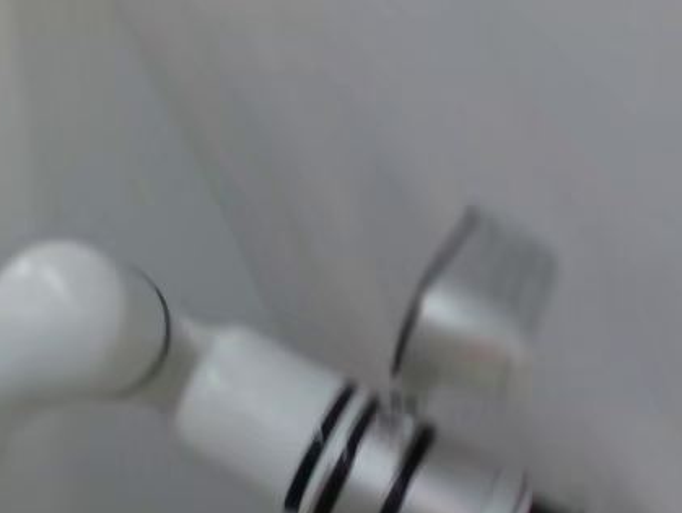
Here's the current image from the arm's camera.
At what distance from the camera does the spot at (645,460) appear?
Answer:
714 mm from the camera.
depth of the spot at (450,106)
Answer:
It's 682 mm away.
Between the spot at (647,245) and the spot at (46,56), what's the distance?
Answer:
Just about 770 mm.
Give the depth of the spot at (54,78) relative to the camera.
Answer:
Estimated at 1130 mm.
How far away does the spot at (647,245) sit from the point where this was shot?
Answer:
Maybe 595 mm.
